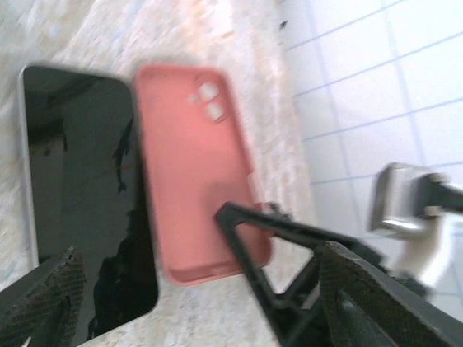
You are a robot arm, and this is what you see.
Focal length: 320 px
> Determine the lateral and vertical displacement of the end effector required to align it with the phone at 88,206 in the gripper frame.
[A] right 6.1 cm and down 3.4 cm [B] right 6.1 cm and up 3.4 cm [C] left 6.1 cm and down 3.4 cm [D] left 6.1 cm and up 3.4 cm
C
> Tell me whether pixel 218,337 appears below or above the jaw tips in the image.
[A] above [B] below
B
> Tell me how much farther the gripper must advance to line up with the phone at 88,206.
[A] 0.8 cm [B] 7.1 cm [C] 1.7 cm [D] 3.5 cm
B
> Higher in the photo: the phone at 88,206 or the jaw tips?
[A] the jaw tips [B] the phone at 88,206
B
